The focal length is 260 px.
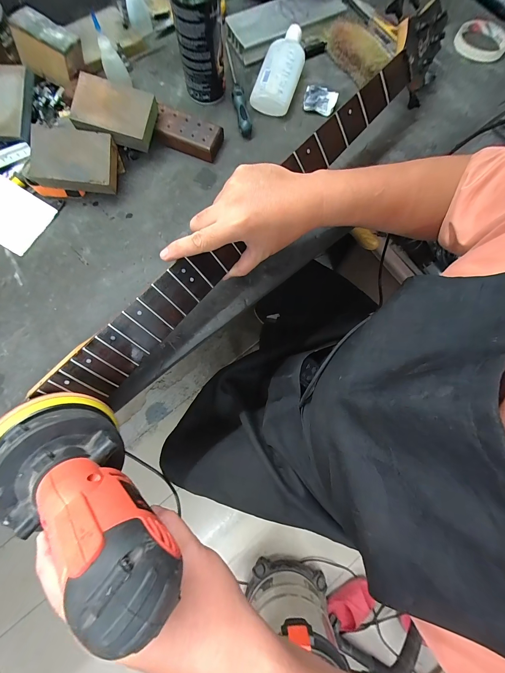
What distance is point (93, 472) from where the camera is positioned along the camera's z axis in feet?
0.699

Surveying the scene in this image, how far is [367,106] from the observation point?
34.1 cm

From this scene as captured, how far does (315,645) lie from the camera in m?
0.628

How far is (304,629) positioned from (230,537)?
14.46 inches

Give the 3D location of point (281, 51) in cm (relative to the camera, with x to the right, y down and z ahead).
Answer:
(4.5, -45.0, 40.7)

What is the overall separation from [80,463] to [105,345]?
4.80 inches

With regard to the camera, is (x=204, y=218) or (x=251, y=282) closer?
(x=204, y=218)

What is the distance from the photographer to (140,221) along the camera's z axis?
0.384 metres

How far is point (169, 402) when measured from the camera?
41.32 inches

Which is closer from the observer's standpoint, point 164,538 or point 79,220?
point 164,538

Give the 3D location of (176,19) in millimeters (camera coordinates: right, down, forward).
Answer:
(-101, -422, 343)

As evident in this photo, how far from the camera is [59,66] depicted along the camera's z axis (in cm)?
38.9

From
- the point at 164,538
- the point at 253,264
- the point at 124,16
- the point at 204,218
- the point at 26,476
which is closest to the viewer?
the point at 164,538

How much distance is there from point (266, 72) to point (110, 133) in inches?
10.14

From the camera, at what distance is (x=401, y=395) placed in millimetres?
197

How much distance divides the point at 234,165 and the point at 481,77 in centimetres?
46.0

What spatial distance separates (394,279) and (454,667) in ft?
2.597

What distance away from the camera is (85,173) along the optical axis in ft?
1.154

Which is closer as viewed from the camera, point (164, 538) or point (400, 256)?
point (164, 538)

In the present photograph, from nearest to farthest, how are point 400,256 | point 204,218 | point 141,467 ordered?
1. point 204,218
2. point 400,256
3. point 141,467

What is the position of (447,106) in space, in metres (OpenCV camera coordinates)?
(0.323, -0.382, 0.429)

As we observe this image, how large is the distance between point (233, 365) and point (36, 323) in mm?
341

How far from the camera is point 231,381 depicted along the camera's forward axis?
1.883 feet
